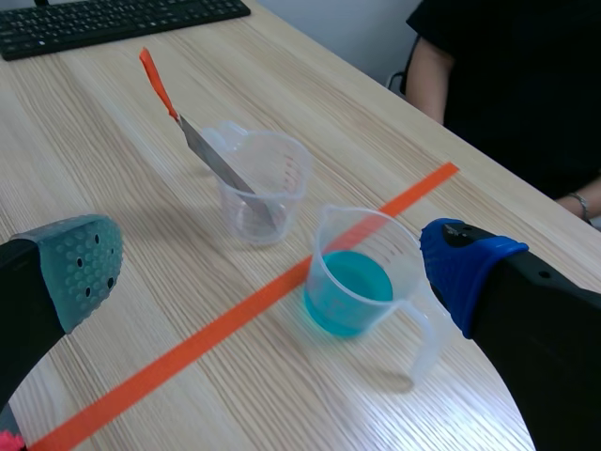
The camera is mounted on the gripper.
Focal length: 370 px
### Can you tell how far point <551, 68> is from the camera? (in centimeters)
58 centimeters

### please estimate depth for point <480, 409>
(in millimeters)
317 millimeters

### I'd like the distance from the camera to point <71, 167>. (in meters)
0.42 meters

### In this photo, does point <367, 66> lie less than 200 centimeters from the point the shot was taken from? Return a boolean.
True

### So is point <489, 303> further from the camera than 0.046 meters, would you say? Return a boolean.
True

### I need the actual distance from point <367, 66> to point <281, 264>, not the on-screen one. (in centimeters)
75 centimeters

